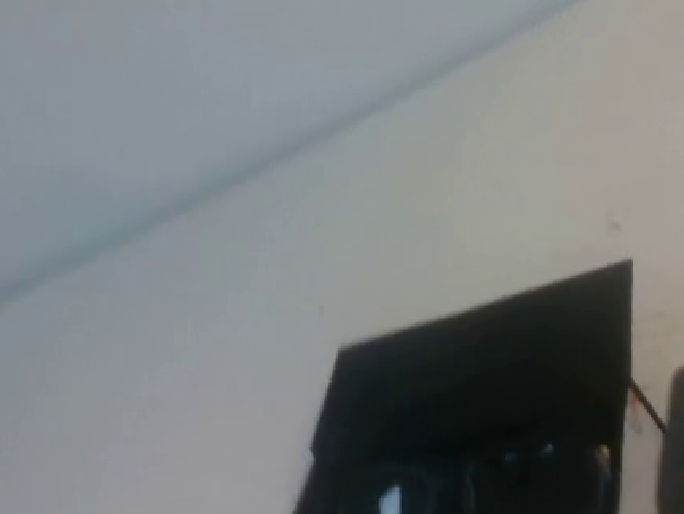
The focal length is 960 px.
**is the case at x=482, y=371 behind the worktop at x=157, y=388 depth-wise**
no

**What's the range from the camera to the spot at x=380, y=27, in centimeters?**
approx. 79.1 cm

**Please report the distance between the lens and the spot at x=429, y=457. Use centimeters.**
approx. 41.0 cm

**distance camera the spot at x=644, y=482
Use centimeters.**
approx. 36.3 cm

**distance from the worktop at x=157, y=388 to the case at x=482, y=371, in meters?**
approx. 0.341 m

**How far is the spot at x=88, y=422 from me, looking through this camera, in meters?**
approx. 0.731 m

